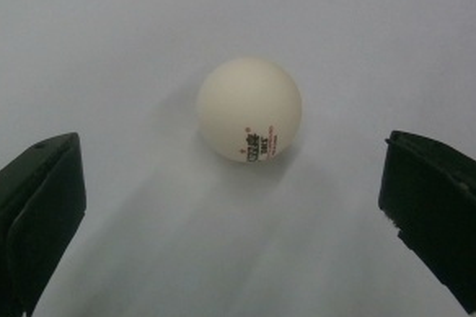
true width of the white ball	3.8 cm
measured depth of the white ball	11.9 cm
